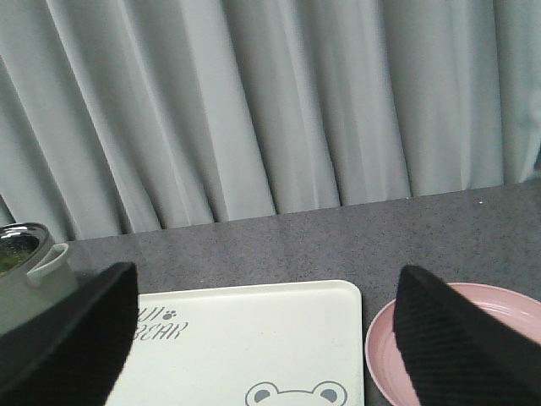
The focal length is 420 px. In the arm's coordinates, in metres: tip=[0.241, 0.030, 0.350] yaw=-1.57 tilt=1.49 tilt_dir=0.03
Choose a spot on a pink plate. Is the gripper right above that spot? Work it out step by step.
Pink plate: at (516, 309)
Where the gripper would land: below the image
Error right in the image ≈ 0.202 m
Error up in the image ≈ 0.250 m
Image right, in the arm's axes = (cos(yaw), sin(yaw)) = (cos(-1.57), sin(-1.57)) = (0.001, -1.000)
Image up, in the arm's axes = (-sin(yaw), cos(yaw)) = (1.000, 0.001)
Move = error right × image right + error up × image up = 0.202 × (0.001, -1.000) + 0.250 × (1.000, 0.001) = (0.250, -0.202) m
New position = tip + move = (0.241, 0.030) + (0.250, -0.202) = (0.491, -0.172) m
Length of the move = √(0.250² + (-0.202)²) = 0.321 m
Lined up (within 0.02 m)? 0.321 ≥ 0.02, so no
